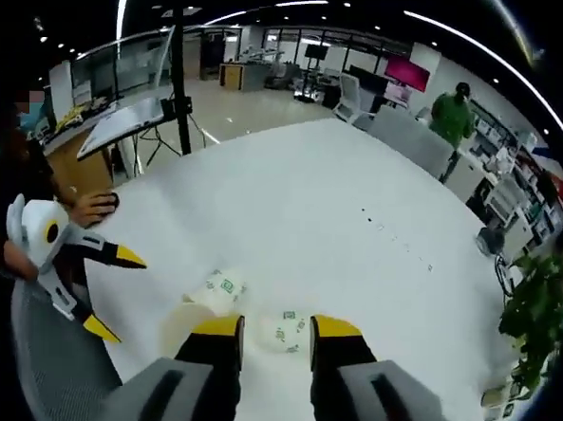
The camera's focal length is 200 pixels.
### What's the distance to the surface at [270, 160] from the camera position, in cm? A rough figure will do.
58 cm

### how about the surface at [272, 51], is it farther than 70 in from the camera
yep

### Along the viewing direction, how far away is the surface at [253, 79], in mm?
3859 mm

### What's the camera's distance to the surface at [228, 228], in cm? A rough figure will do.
38 cm

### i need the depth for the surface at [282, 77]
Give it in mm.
4254 mm

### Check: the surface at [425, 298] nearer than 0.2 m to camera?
nope

